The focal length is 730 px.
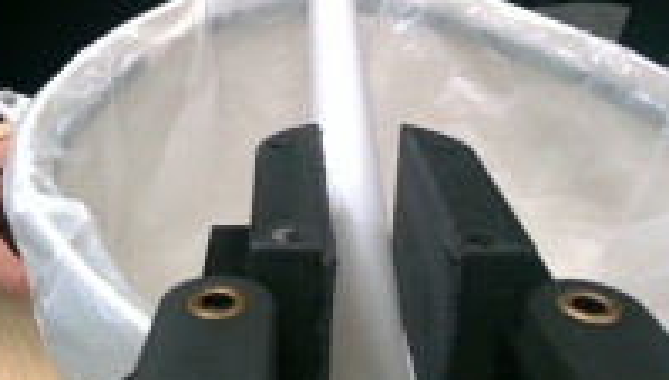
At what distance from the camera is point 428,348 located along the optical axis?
0.283 ft

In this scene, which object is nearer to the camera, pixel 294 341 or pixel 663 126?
pixel 294 341

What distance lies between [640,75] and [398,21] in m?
0.09

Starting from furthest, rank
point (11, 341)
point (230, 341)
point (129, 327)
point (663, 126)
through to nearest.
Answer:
point (11, 341), point (663, 126), point (129, 327), point (230, 341)

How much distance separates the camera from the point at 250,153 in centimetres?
30.1

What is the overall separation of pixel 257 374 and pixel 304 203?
0.03m

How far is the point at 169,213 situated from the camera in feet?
0.95

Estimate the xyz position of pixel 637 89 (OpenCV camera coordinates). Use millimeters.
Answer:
(102, -35, 253)

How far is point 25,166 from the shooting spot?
0.617ft

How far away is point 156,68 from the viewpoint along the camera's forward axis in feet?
0.81

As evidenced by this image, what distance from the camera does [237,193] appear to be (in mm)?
304

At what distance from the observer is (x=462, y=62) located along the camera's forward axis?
28.7 centimetres

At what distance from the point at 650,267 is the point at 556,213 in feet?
0.15

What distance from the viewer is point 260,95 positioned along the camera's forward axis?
293mm

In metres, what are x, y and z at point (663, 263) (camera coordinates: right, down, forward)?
(0.110, 0.024, 0.255)

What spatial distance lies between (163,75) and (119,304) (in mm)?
113

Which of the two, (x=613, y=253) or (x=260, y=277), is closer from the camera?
(x=260, y=277)

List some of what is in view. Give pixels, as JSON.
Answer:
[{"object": "white rod", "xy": [334, 65]}]
